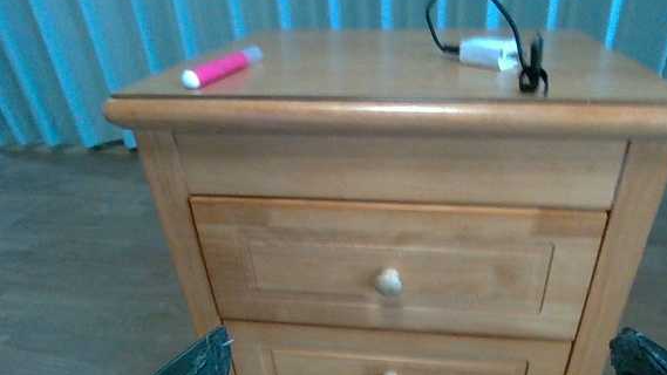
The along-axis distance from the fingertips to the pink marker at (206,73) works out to 33.8 centimeters.
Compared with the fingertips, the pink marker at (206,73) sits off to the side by 15.4 centimeters to the left.
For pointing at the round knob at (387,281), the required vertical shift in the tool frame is down.
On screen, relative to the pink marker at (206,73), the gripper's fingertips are lower.
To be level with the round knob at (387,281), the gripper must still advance 27.4 centimeters.
